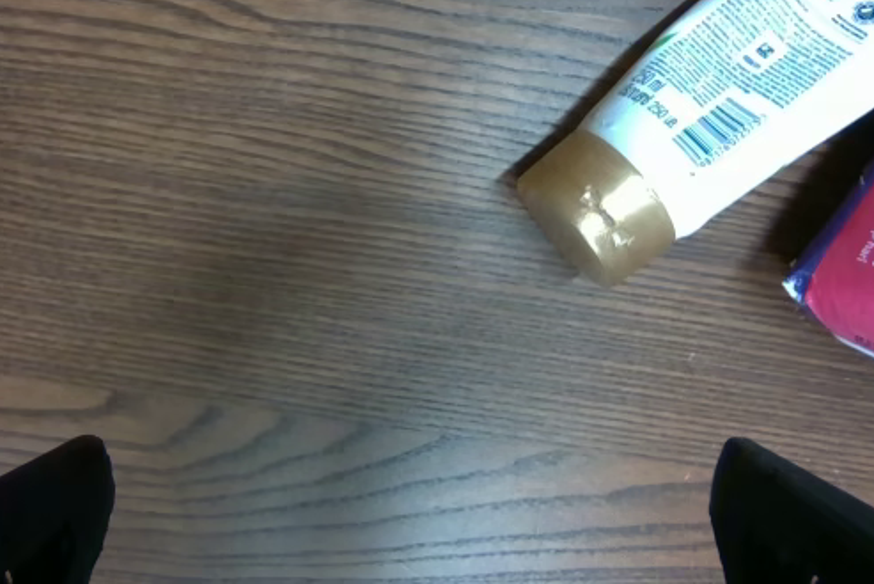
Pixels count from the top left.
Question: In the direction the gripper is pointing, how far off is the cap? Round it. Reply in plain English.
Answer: The cap: 9 cm.

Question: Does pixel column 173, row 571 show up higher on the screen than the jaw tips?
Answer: No.

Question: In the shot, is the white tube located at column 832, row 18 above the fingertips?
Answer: Yes.

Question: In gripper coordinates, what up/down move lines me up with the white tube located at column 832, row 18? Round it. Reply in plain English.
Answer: Move 6 cm up.

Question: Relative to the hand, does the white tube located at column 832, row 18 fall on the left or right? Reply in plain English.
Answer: Going by the photo, right.

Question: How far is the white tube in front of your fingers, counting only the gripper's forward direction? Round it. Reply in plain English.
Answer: That'd be 11 cm.

